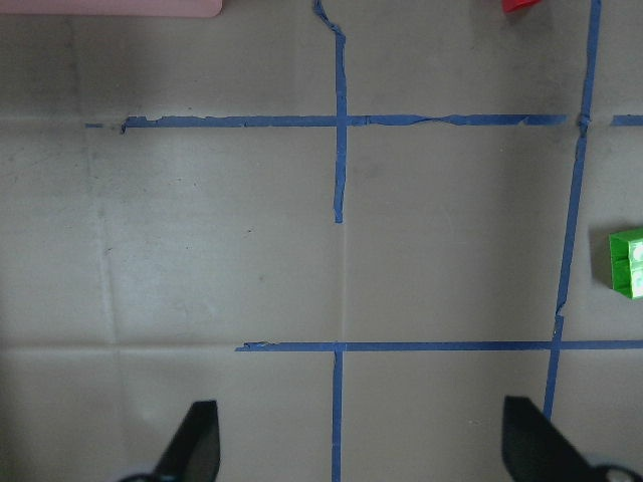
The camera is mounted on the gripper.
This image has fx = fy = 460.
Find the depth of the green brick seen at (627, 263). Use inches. 18.2 inches
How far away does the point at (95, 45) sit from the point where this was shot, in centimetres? 43.6 centimetres
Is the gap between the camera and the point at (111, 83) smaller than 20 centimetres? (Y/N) N
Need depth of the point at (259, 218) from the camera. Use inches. 18.8 inches
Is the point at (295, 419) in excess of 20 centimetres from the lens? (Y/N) Y
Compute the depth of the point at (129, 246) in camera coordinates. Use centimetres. 48.2 centimetres
